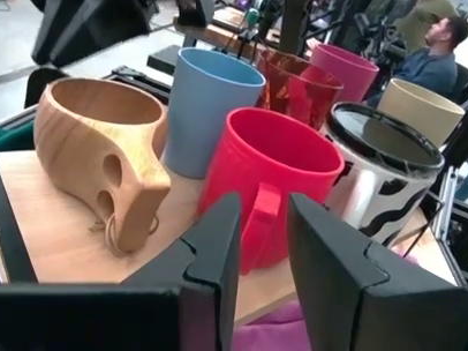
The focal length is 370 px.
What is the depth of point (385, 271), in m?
0.062
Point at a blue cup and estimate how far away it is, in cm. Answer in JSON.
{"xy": [218, 83], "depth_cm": 28.5}
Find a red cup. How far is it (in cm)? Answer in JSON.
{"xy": [259, 167], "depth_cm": 22.0}
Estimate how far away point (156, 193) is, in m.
0.203
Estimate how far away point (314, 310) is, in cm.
7.9
